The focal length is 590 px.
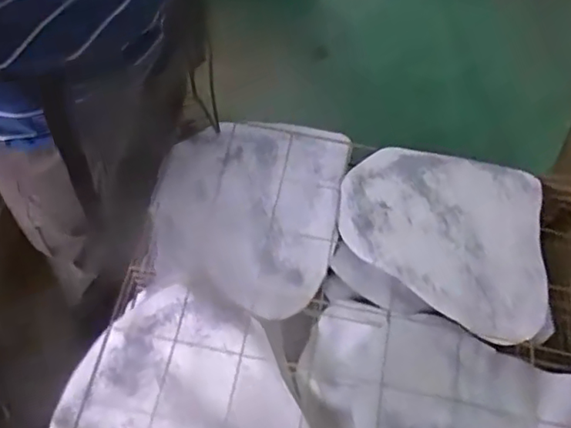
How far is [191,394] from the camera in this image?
0.797 m

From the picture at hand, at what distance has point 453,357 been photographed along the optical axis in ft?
2.816

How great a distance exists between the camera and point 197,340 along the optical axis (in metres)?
0.835

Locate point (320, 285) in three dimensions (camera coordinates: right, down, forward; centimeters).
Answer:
(5.4, 10.9, 90.8)

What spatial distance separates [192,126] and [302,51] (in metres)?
1.654

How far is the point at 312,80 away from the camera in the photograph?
2.560m

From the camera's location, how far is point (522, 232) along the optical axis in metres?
0.964

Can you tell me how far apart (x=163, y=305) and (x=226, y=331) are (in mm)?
105

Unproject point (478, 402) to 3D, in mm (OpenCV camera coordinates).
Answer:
(265, 260, 829)

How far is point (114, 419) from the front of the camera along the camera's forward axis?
76.6cm

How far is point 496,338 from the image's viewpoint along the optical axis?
0.869 metres

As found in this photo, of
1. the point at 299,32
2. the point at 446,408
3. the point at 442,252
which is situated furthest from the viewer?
the point at 299,32

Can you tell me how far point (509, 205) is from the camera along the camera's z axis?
0.984 meters

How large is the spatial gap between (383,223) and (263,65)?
184.8 cm

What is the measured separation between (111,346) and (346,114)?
186.0 centimetres

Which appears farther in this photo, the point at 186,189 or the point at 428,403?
the point at 186,189

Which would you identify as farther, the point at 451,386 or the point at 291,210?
the point at 291,210

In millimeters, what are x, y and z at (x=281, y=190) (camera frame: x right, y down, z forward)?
(-7, -39, 981)

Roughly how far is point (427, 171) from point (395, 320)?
26.3cm

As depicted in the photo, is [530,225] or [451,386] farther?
[530,225]

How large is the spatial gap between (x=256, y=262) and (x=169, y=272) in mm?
138

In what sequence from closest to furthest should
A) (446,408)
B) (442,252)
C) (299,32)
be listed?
(446,408)
(442,252)
(299,32)

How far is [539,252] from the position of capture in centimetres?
94.3
